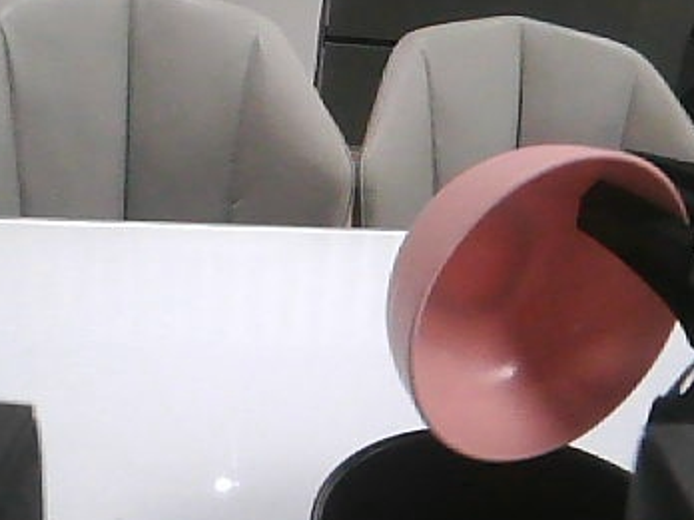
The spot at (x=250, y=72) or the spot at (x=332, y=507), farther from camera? The spot at (x=250, y=72).
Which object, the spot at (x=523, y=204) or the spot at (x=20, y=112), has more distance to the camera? The spot at (x=20, y=112).
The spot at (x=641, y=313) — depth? 15.7 inches.
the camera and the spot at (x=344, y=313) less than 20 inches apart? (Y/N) N.
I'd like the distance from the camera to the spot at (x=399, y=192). 45.3 inches.
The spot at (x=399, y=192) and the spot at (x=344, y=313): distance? 15.8 inches.
